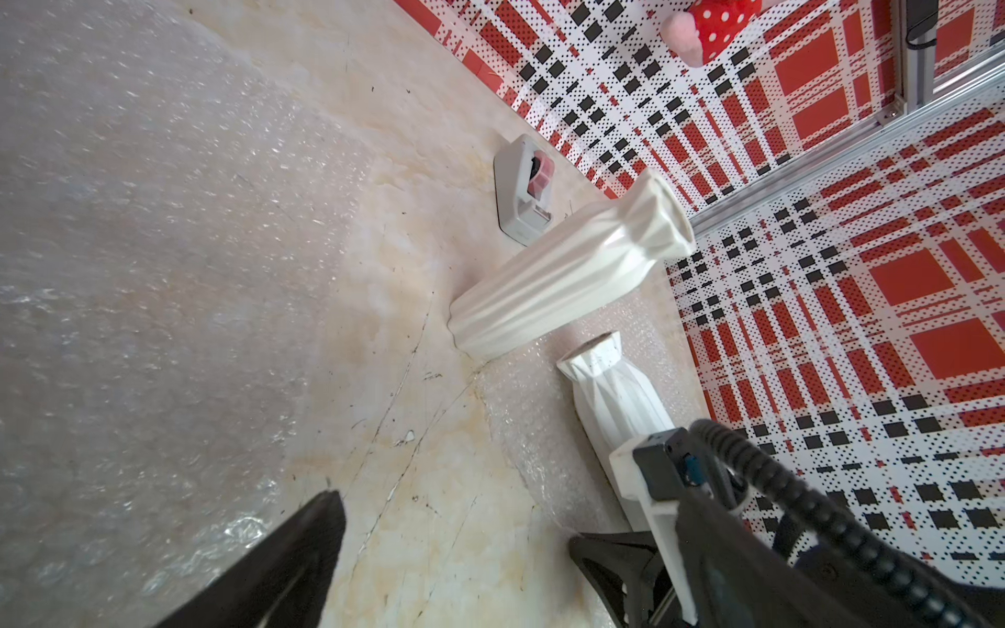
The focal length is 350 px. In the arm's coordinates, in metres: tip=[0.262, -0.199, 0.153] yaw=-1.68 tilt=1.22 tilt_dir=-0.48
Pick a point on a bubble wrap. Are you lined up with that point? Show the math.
Bubble wrap: at (179, 188)
Where the gripper would land if it went straight down: (314, 538)
Offset right in the image ≈ -0.117 m
Offset up in the image ≈ 0.150 m
Image right, in the arm's axes = (cos(yaw), sin(yaw)) = (cos(-1.68), sin(-1.68)) = (-0.109, -0.994)
Image up, in the arm's axes = (-sin(yaw), cos(yaw)) = (0.994, -0.109)
Move = offset right × image right + offset up × image up = -0.117 × (-0.109, -0.994) + 0.150 × (0.994, -0.109) = (0.162, 0.100) m
Goal = tip + move = (0.262, -0.199) + (0.162, 0.100) = (0.424, -0.099) m
Distance to move = √(0.162² + 0.100²) = 0.190 m
Lined up (within 0.02 m)? 0.190 ≥ 0.02, so no
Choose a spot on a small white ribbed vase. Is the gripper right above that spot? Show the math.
Small white ribbed vase: at (619, 406)
Where the gripper would land if it went straight down: (314, 538)
Offset right in the image ≈ 0.223 m
Offset up in the image ≈ 0.105 m
Image right, in the arm's axes = (cos(yaw), sin(yaw)) = (cos(-1.68), sin(-1.68)) = (-0.109, -0.994)
Image up, in the arm's axes = (-sin(yaw), cos(yaw)) = (0.994, -0.109)
Move = offset right × image right + offset up × image up = 0.223 × (-0.109, -0.994) + 0.105 × (0.994, -0.109) = (0.080, -0.233) m
Goal = tip + move = (0.262, -0.199) + (0.080, -0.233) = (0.342, -0.432) m
Distance to move = √(0.080² + (-0.233)²) = 0.246 m
Lined up (within 0.02 m)? 0.246 ≥ 0.02, so no
